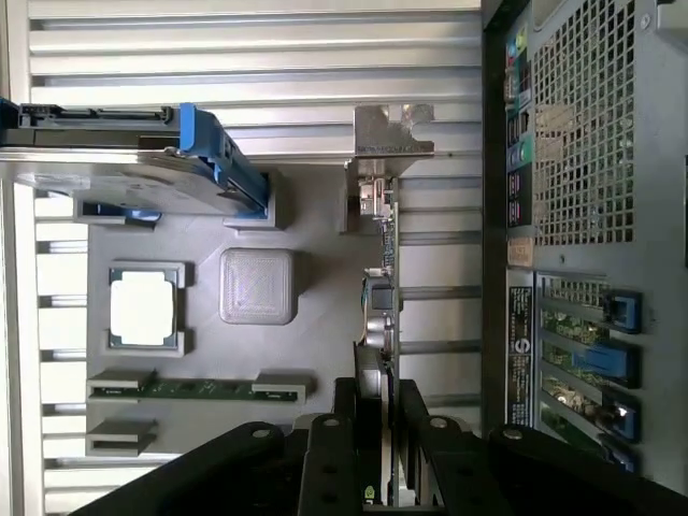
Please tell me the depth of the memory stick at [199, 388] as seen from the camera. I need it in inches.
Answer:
11.3 in
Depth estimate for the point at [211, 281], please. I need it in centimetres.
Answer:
30.0 cm
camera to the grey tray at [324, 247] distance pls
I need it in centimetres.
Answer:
30.2 cm
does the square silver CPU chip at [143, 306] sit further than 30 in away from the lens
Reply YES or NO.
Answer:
NO
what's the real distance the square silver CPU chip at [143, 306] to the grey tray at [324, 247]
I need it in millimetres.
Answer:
129 mm
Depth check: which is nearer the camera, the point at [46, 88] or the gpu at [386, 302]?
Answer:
The gpu at [386, 302]
